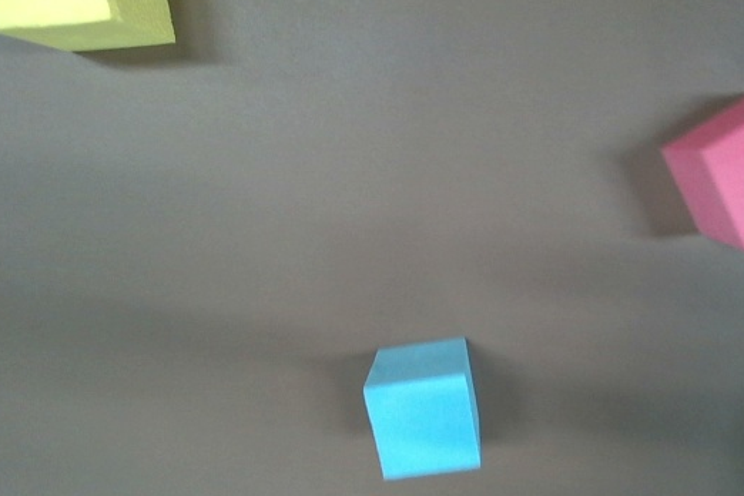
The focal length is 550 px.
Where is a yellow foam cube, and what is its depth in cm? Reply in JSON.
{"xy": [69, 13], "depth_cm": 25.7}
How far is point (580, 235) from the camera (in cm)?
33.9
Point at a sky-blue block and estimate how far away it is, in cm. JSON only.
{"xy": [419, 391], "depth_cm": 30.7}
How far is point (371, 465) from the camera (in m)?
0.393
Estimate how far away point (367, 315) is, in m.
0.358
